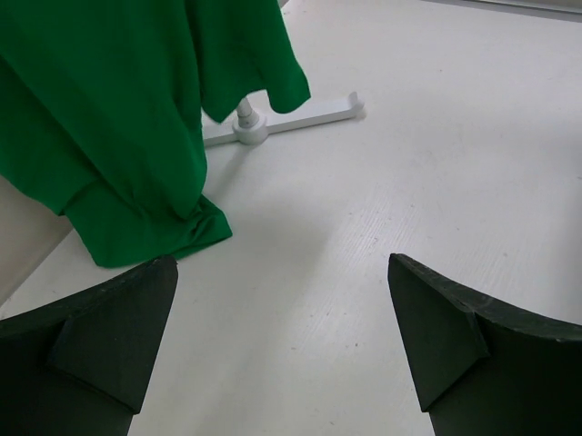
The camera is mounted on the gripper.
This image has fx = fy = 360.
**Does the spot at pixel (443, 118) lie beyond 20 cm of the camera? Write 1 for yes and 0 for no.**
1

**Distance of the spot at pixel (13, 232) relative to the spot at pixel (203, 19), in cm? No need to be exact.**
46 cm.

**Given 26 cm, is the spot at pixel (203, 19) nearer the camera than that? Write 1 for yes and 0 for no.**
0

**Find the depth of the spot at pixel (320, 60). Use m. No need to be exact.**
0.66 m.

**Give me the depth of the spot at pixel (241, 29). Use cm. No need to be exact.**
33 cm.

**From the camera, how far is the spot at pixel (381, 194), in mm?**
495 mm.

